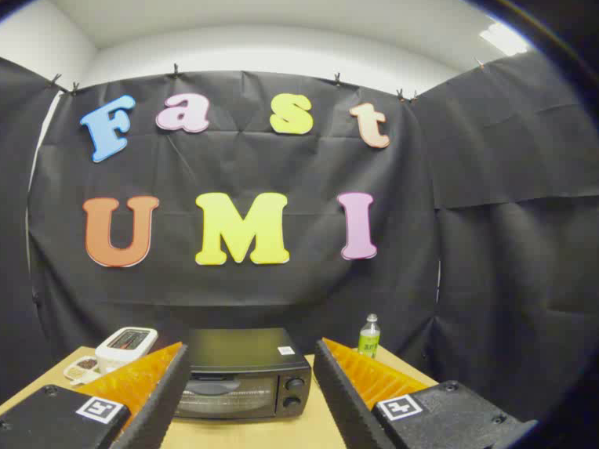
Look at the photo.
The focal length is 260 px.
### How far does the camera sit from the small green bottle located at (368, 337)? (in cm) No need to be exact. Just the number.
64

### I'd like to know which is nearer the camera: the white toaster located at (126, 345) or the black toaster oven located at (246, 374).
black toaster oven

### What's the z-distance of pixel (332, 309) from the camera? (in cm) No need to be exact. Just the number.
94

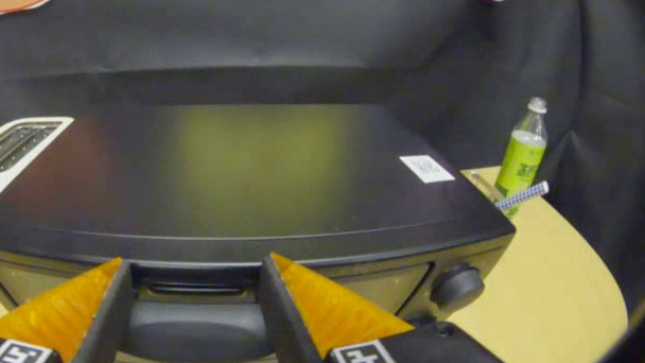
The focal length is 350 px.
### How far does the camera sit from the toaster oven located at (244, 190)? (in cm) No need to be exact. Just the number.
20

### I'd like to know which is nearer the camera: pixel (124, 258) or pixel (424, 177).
pixel (124, 258)

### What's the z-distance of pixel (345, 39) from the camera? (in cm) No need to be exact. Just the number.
58

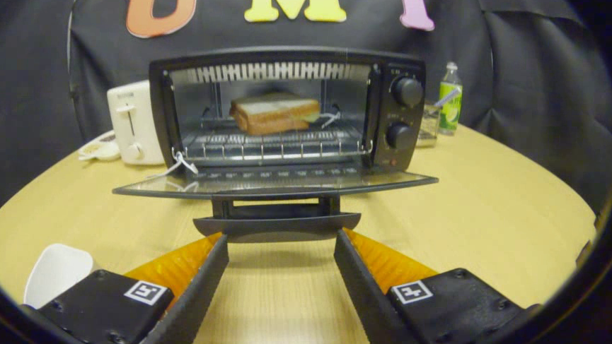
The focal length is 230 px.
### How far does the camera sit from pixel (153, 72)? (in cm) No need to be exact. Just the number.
19

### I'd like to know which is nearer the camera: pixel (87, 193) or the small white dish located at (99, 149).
pixel (87, 193)

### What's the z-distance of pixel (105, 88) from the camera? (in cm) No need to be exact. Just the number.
55

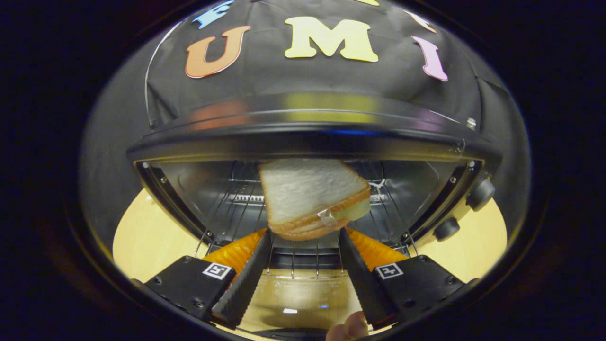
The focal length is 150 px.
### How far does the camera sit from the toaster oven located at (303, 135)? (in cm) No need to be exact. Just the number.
6

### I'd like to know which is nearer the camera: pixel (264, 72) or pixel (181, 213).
pixel (181, 213)

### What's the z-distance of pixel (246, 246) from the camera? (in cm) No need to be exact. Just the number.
11

